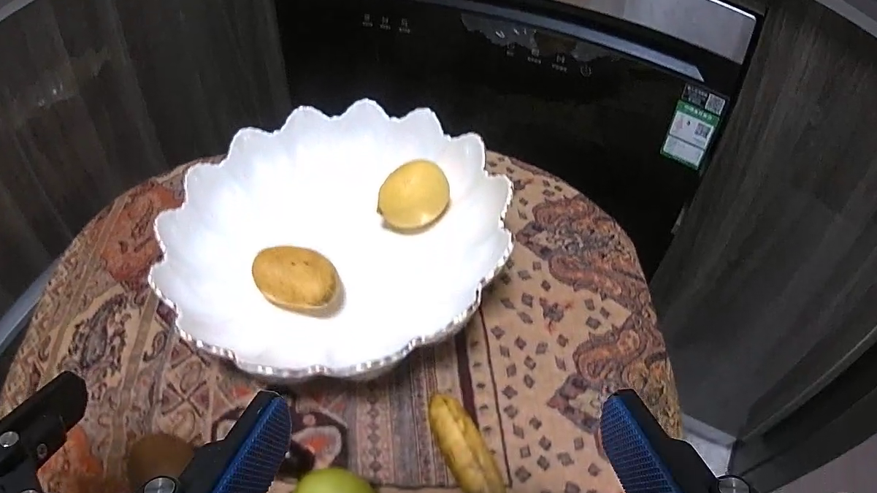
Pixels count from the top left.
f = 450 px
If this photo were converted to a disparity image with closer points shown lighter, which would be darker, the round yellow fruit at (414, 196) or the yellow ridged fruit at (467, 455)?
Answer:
The round yellow fruit.
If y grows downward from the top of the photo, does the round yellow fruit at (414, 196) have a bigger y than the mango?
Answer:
No.
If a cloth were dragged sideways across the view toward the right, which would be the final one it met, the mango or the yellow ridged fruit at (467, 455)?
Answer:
The yellow ridged fruit.
